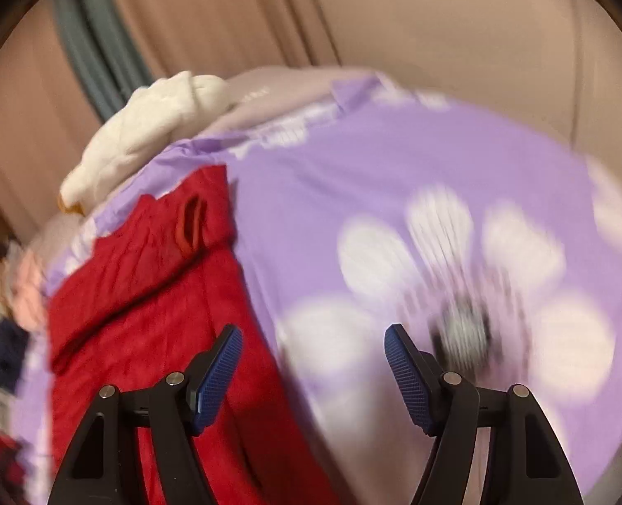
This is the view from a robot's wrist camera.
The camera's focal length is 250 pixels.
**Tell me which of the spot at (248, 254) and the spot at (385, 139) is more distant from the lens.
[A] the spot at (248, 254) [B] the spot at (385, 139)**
[B]

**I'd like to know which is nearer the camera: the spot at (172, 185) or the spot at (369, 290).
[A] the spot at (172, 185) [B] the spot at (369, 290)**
[B]

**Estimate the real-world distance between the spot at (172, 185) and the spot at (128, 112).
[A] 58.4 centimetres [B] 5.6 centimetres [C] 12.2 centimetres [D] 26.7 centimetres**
[D]

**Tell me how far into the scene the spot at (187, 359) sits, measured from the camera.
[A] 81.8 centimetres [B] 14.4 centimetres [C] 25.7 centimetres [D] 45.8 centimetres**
[B]

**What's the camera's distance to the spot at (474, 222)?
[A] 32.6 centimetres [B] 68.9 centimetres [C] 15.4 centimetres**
[C]

